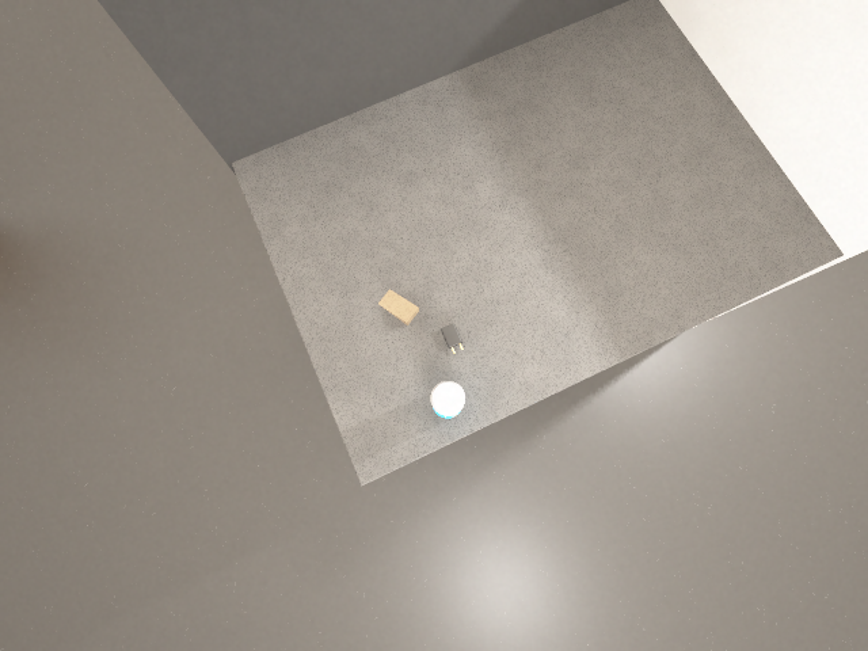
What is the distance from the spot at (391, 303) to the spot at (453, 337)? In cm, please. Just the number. 16.1
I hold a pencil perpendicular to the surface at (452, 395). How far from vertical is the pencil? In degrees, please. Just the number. 0
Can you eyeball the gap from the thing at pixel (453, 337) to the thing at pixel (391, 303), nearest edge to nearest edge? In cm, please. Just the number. 6.6
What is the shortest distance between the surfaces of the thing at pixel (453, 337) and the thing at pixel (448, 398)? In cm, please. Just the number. 7.3
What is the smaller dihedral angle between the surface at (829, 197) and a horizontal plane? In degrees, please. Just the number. 90
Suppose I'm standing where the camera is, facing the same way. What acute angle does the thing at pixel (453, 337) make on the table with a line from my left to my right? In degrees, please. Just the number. 67
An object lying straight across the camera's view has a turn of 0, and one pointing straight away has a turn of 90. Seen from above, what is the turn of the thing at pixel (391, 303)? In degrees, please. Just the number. 37
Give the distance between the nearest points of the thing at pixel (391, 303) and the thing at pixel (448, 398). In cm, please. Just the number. 15.9
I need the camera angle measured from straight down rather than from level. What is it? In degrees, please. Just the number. 14
